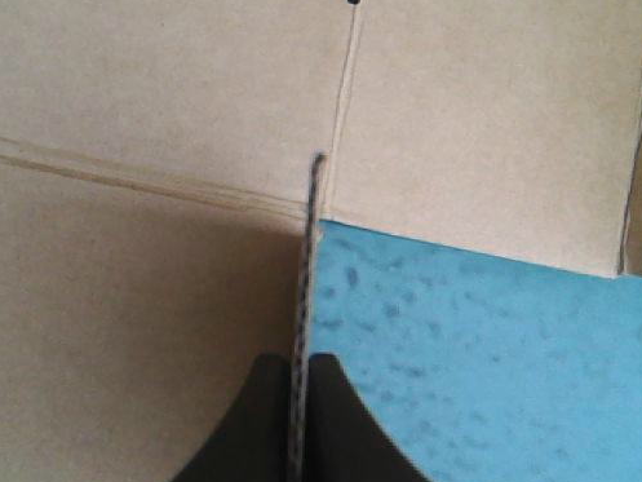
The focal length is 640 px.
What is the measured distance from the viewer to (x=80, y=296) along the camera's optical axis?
15.9 centimetres

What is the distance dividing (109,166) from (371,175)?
0.239 ft

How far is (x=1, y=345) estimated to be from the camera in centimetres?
15.3

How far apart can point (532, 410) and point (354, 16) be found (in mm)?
133

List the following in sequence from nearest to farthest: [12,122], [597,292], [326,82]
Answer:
[12,122], [326,82], [597,292]

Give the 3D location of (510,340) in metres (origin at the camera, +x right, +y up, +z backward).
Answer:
(0.059, -0.031, -0.204)

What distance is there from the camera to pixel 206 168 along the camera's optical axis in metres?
0.169

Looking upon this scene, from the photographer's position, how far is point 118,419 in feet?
0.535

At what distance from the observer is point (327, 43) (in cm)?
17.9

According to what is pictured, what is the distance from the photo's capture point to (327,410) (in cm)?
9.6

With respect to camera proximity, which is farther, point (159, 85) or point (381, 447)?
point (159, 85)

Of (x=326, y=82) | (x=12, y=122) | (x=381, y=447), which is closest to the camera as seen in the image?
(x=381, y=447)

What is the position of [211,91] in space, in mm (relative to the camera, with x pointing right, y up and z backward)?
(-29, 40, -169)

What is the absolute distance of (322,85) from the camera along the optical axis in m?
0.179

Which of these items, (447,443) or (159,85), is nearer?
(159,85)

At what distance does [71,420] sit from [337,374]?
0.279ft

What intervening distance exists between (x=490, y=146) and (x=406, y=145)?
1.12 inches

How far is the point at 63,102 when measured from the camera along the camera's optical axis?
0.156 m

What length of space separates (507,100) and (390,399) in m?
0.098

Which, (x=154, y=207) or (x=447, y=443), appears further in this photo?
(x=447, y=443)

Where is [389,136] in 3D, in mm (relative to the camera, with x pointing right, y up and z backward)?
(20, 31, -187)

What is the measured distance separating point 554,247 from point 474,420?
2.36 inches

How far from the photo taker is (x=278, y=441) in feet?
0.288
